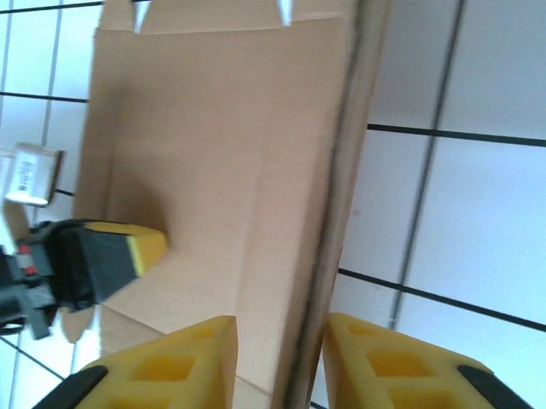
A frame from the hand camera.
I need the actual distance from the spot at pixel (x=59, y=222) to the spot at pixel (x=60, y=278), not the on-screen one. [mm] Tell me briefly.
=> Around 47 mm, point to point.
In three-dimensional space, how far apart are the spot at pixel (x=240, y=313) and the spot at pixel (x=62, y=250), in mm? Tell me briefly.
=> Just about 138 mm.
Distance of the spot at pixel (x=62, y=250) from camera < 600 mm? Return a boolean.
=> True
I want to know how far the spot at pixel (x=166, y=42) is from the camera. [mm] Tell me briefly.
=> 303 mm, roughly.
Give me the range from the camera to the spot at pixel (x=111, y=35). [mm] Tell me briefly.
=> It's roughly 336 mm from the lens.
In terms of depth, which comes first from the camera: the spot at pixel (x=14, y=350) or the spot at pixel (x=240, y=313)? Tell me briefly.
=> The spot at pixel (x=240, y=313) is in front.
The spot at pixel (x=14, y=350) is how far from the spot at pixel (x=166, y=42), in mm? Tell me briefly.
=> That's roughly 400 mm.
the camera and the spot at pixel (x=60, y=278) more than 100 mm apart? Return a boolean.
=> True
